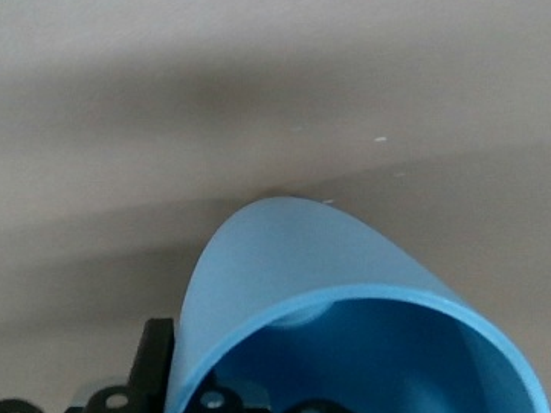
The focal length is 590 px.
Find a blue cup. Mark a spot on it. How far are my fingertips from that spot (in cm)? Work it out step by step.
Where the fingertips would meet: at (178, 354), depth ≈ 16.4 cm
Blue cup: at (405, 354), depth ≈ 17.7 cm
Ahead = object depth − fingertip depth = 17.7 − 16.4 = 1.3 cm
Right of the fingertips ≈ 6.8 cm
Down from the fingertips ≈ 0.5 cm
Straight-line distance = √(ahead² + right² + down²) = √(1.3² + 6.8² + 0.5²) = 6.9 cm
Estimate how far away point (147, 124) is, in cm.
22.5
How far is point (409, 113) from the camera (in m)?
0.226
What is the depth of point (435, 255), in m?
0.241
